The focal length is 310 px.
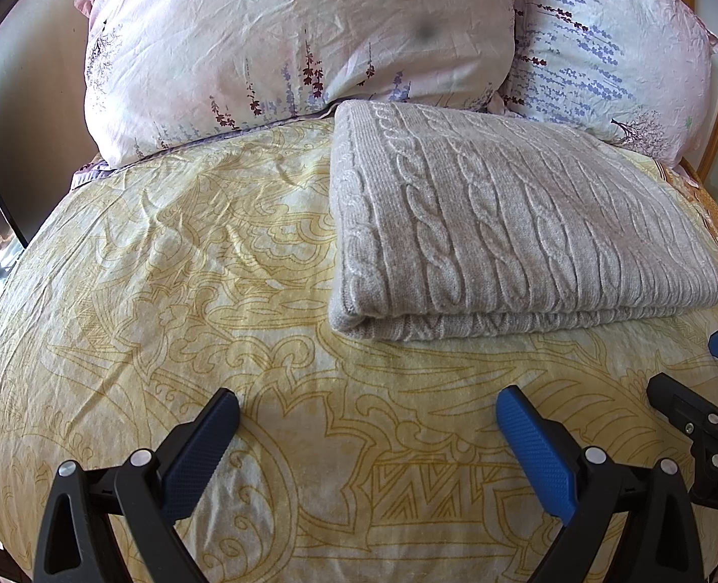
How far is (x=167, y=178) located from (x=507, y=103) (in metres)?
0.411

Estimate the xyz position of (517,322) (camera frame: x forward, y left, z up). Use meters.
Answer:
(0.116, -0.066, -0.012)

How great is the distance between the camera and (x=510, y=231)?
0.375ft

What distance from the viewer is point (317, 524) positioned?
8.0cm

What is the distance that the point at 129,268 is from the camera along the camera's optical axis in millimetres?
161

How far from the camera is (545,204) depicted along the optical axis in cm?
11.5

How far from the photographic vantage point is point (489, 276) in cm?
10.6

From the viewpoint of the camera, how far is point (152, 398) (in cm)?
10.7

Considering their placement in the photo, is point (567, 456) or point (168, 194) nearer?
point (567, 456)

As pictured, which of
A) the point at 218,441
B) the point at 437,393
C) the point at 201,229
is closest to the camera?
the point at 218,441

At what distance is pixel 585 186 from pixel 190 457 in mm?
209

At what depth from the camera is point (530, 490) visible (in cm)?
8.0

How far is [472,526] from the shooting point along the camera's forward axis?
0.076 meters

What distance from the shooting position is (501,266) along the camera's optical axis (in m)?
0.108

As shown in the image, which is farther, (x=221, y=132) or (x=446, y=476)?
(x=221, y=132)

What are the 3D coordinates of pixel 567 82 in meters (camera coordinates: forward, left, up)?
(0.257, -0.258, 0.269)

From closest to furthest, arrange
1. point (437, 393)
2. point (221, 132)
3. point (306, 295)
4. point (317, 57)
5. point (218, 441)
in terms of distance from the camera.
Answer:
point (218, 441)
point (437, 393)
point (306, 295)
point (317, 57)
point (221, 132)

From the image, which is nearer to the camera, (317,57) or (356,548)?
(356,548)

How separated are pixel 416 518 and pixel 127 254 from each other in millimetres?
223

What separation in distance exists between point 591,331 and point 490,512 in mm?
101

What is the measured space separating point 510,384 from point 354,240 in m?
0.083

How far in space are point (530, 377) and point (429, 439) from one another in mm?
51

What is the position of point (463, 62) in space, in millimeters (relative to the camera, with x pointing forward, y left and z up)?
(244, -105, 241)
